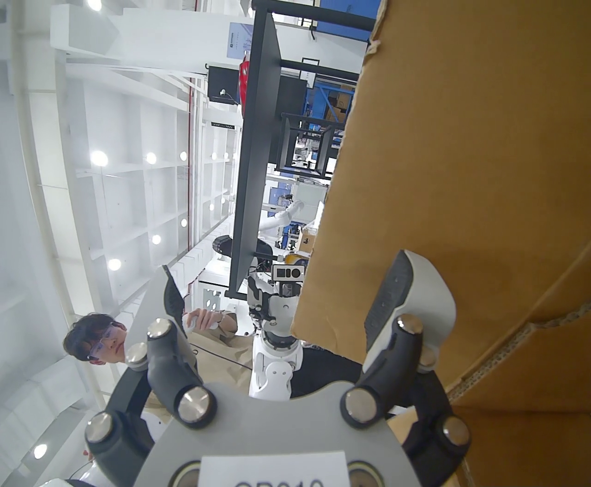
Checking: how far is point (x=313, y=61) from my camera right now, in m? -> About 3.228m.
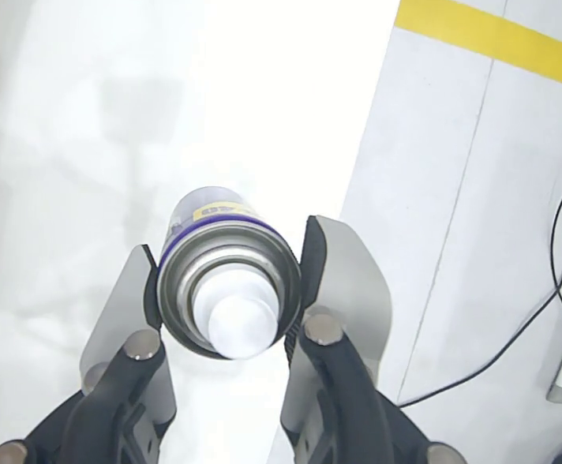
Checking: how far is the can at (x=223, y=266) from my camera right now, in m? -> About 0.105m.
